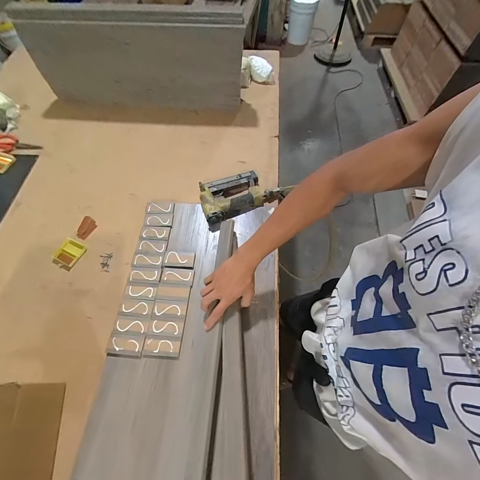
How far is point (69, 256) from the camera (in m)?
0.656
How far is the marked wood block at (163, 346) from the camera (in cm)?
54.5
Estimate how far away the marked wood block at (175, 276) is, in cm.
62.0
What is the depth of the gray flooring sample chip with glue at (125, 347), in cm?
54.6
